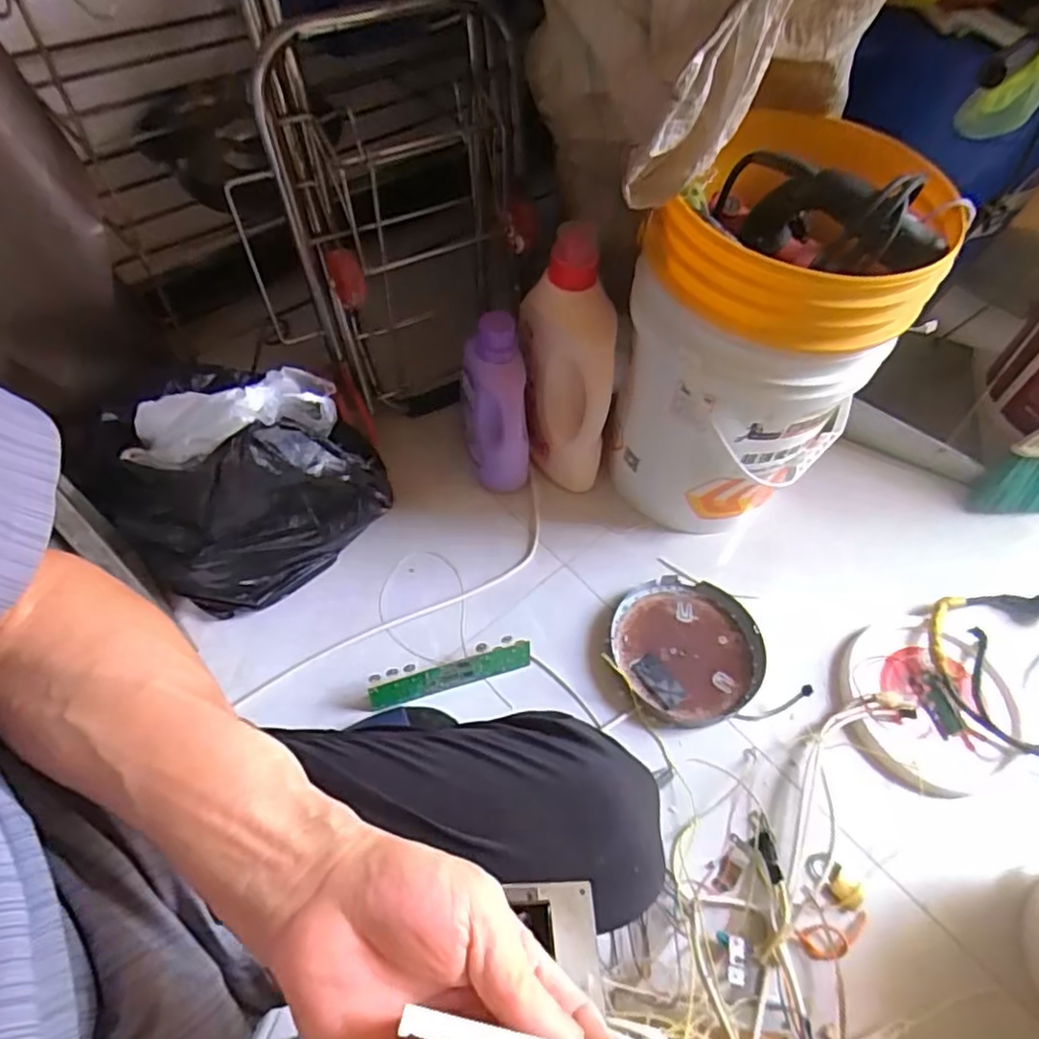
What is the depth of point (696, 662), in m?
0.86
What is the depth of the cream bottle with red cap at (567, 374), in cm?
89.7
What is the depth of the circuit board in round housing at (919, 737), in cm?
83.6
